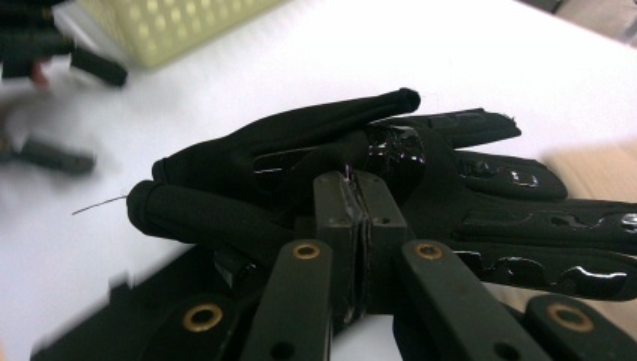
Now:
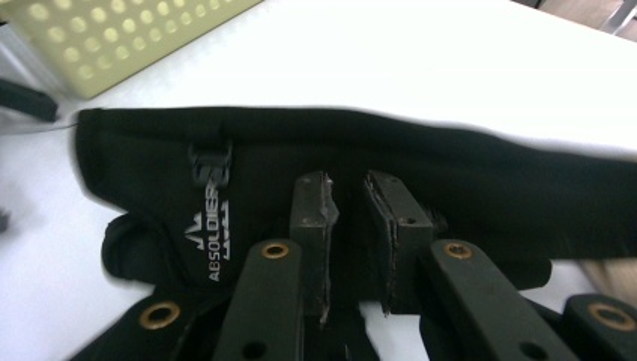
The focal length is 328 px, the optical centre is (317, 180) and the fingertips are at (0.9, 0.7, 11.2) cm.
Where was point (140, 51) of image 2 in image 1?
[196, 31]
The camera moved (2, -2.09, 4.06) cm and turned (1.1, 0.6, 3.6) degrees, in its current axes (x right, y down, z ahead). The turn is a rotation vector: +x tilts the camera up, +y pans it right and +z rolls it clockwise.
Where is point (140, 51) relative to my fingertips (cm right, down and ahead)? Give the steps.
In image 1: (196, 31)
Lens distortion: small
Corrected for the turn = (196, 31) rotated by (-1.1, -0.6, -3.6) degrees = (184, 46)
Shift in x = 184 - 140 = 44 px
Pixels from centre = 184 - 317 = -133 px
Depth = (focal length * move right - pixels from centre * move ahead) / shift = (328 * 2 - (-133) * 4.06) / 44 = (656 - (-539.98)) / 44 = 1195.98 / 44 = 27.2 cm
Right of the camera: about -14.8 cm
Down from the camera: about -10.8 cm
Offset = (right, down, depth) - fingertips = (-14.8, -10.8, 27.2) - (0.9, 0.7, 11.2) = (-15.7, -11.5, 16.0) cm
Would closing now pinch that exact spot? no
